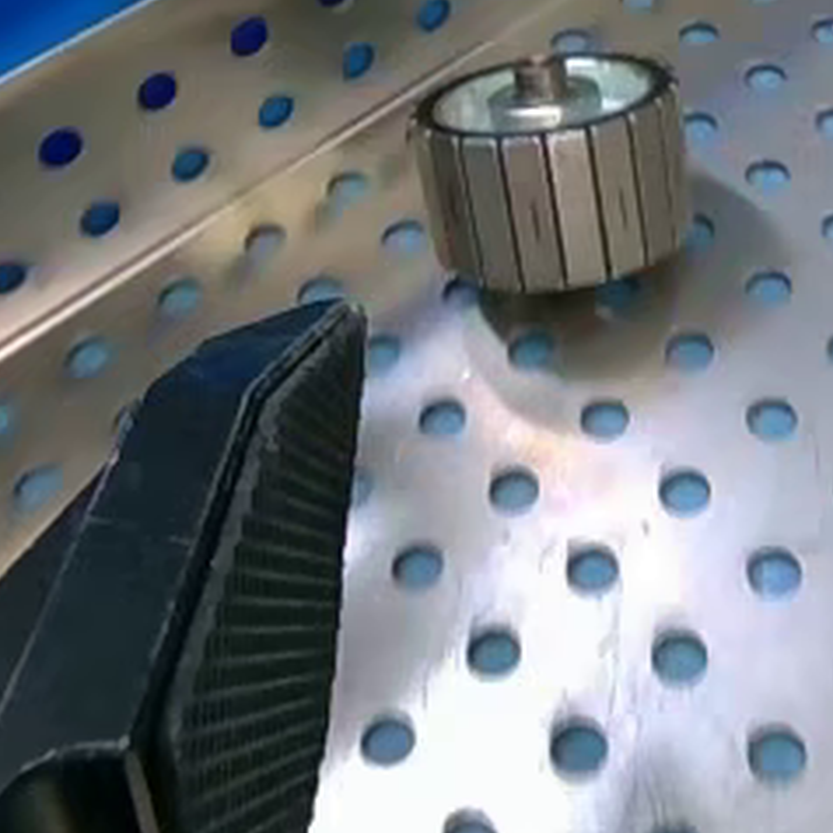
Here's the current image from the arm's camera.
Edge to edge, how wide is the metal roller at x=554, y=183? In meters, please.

0.034 metres.

